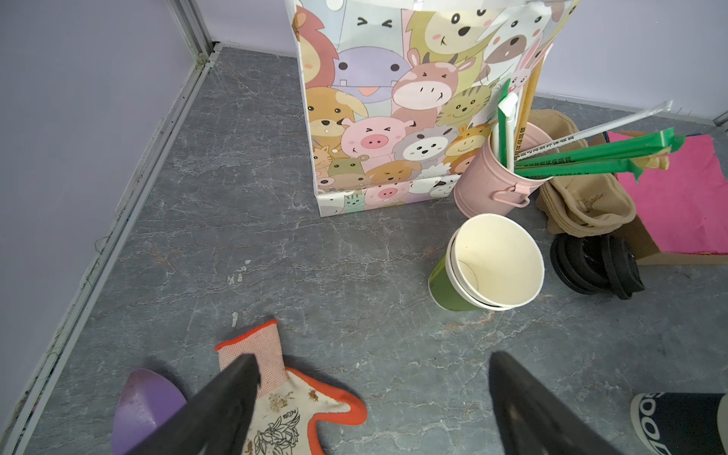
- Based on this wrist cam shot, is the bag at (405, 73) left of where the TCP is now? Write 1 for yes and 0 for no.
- 0
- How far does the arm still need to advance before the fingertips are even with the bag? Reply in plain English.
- The bag: 0.149m.
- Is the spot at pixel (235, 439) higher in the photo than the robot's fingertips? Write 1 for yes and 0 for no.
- 0.
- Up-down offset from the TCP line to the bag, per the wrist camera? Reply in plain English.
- 0.096m up.
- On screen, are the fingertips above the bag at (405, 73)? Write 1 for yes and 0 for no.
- 0.
